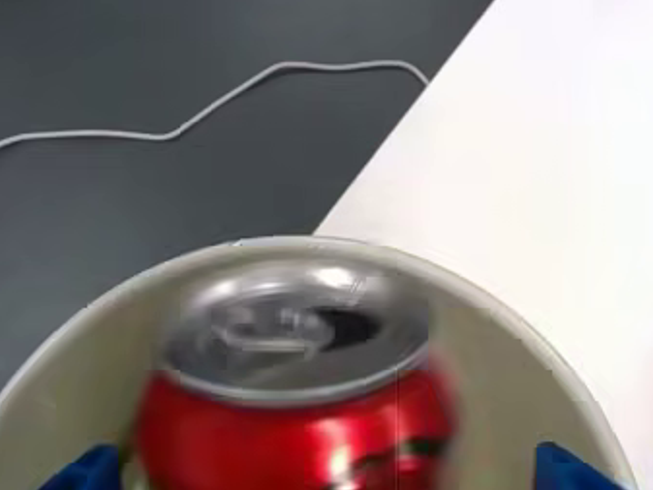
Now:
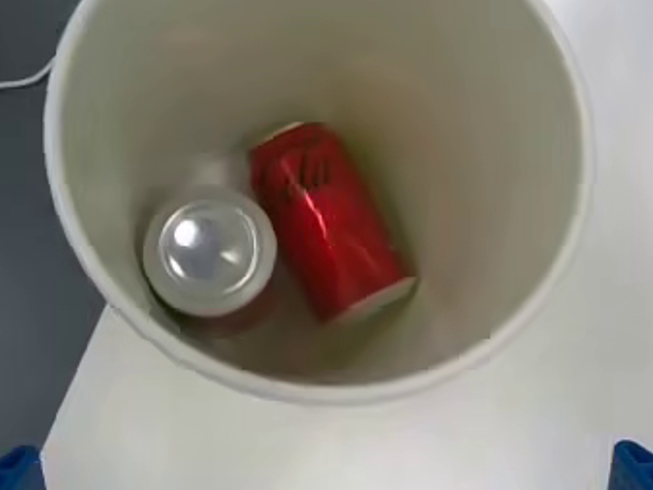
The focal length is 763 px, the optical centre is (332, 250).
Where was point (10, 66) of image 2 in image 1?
[154, 119]
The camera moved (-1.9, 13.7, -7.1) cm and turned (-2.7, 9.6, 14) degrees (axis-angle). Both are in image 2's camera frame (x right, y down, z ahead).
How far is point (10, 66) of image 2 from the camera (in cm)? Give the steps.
In image 1: (154, 119)
Lens distortion: small
Without the rotation = (154, 119) rotated by (2.7, -9.6, -14) degrees = (-22, 140)
Shift in y = 140 − 66 = 74 px
Pixels from centre = 140 − 250 = -110 px
Depth = (focal length × move down − pixels from centre × move ahead) / shift = (763 × 13.7 − (-110) × (-7.1)) / 74 = (10453.1 − 781) / 74 = 9672.1 / 74 = 130.7 cm
